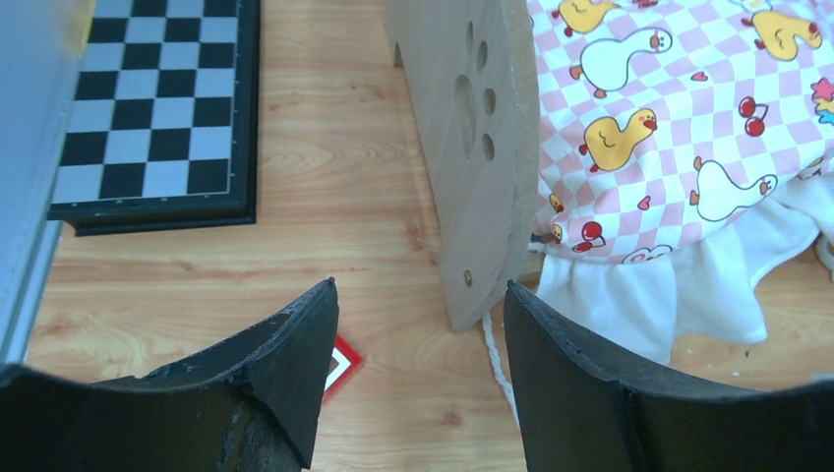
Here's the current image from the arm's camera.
### If a curtain were drawn across the photo starting from the right edge, would the cushion at [669, 118] be hidden before the centre is?
a) yes b) no
a) yes

### After a horizontal flip of this frame, like a selfie preview, where would the cushion at [669, 118] appear: right or left?
a) right b) left
b) left

